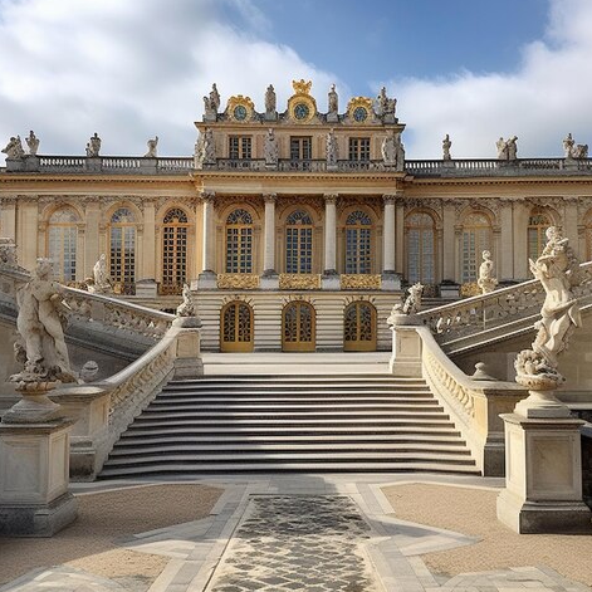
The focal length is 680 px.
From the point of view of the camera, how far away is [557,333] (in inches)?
341

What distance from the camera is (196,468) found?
1175 cm

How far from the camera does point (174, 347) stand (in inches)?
673

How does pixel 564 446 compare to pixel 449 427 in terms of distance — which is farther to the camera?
pixel 449 427

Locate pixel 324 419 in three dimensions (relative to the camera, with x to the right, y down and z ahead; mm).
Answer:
(583, 2474, 13718)

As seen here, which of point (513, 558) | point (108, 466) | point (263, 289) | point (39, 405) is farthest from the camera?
point (263, 289)

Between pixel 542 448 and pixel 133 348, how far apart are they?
11.8 m

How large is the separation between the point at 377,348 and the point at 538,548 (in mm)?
26293

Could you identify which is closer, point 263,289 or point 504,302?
point 504,302

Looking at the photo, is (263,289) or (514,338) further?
(263,289)

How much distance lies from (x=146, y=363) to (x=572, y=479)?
9241mm

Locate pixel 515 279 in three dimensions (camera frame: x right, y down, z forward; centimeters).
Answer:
(1163, -87, 3578)

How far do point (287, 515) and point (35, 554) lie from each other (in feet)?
9.82

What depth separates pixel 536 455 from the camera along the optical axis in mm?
7866

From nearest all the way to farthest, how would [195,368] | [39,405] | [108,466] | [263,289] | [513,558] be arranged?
1. [513,558]
2. [39,405]
3. [108,466]
4. [195,368]
5. [263,289]

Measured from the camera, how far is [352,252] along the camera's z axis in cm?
3614

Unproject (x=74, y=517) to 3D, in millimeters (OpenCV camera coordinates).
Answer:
(-2772, 2771, 8627)

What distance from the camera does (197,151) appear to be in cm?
3577

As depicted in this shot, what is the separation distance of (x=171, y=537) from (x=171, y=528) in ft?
1.33

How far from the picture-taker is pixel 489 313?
18.8m

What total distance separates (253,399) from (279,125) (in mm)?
24718

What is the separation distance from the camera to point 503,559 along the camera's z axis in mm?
6844

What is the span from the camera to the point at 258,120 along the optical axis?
36.4m
